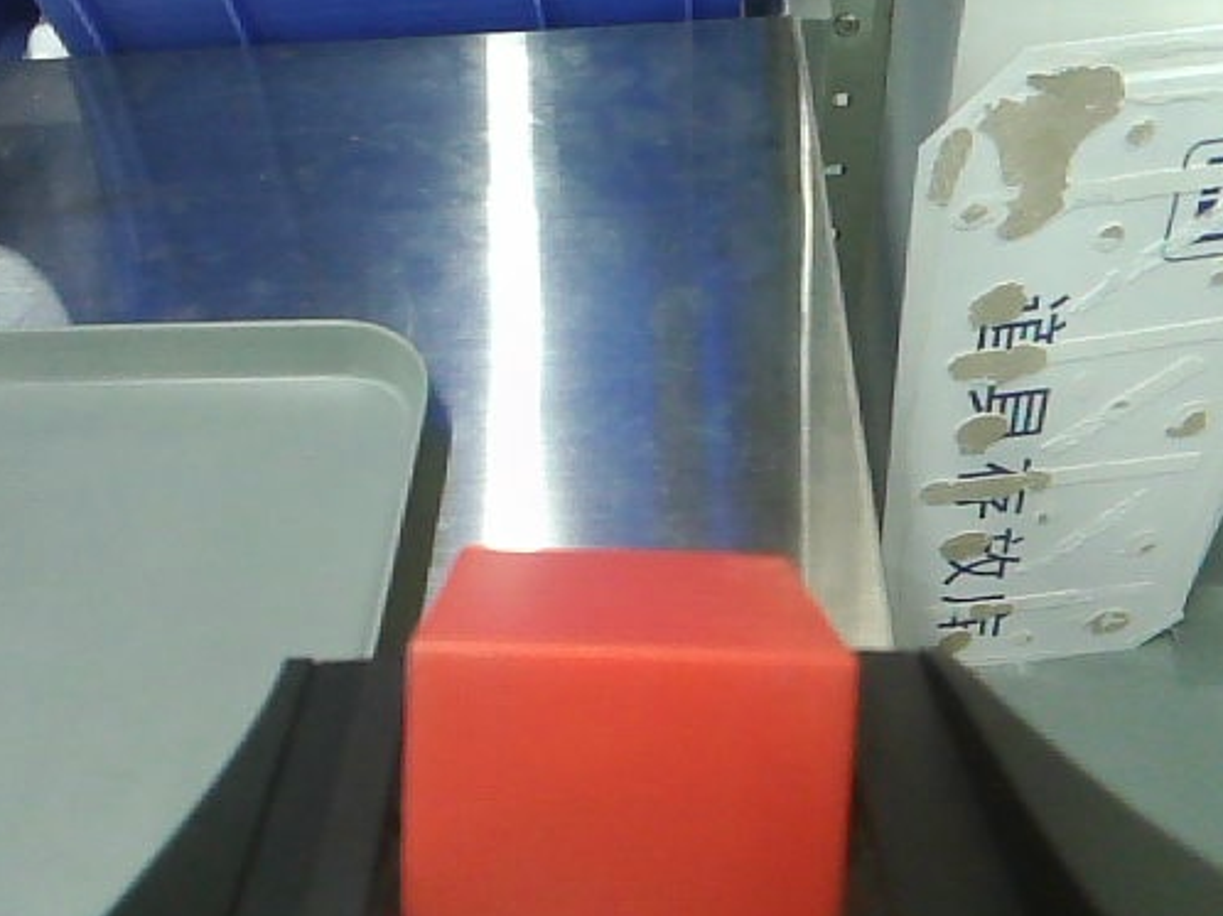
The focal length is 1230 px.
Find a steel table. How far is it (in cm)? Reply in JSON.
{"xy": [566, 205], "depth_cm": 44.4}
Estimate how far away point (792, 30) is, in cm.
50.9
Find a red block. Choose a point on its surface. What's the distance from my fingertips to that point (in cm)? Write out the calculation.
Where the fingertips would meet: at (617, 718), depth ≈ 12.0 cm
Red block: at (629, 784), depth ≈ 8.6 cm
Ahead = object depth − fingertip depth = 8.6 − 12.0 = -3.4 cm
Right of the fingertips ≈ 0.1 cm
Down from the fingertips ≈ -0.4 cm
Distance = √(ahead² + right² + down²) = √((-3.4)² + 0.1² + (-0.4)²) = 3.4 cm
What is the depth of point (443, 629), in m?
0.089
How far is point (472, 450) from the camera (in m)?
0.366
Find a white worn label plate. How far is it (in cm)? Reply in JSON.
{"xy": [1128, 352], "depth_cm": 91.5}
